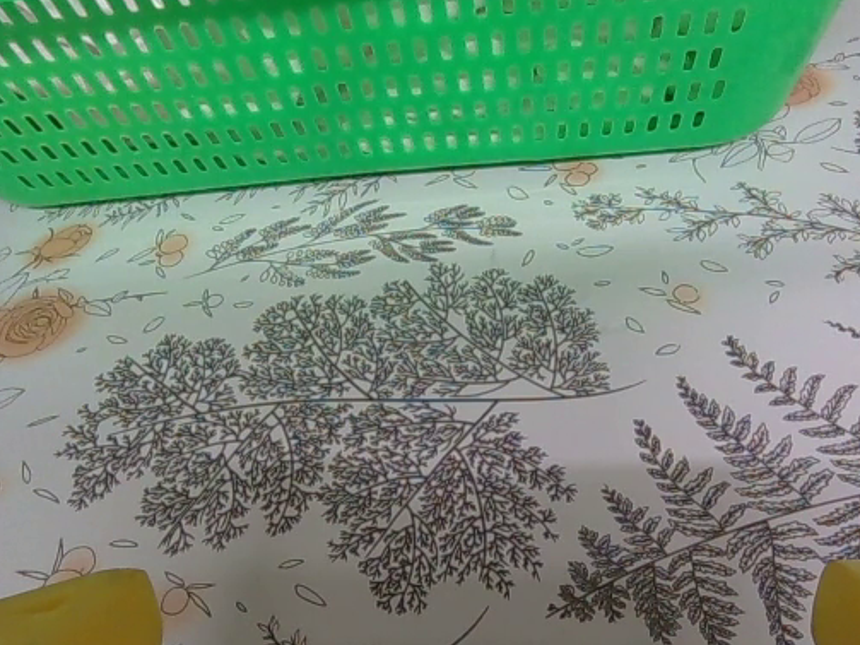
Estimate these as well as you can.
Operator: Sideways adjustment for the green basket at (98, 69)?
Robot: Estimate: 4.3 inches left.
Operator: Advance the TCP 3.4 inches along its approach direction: would it remain short of the green basket at (98, 69)? Yes or no?
Robot: yes
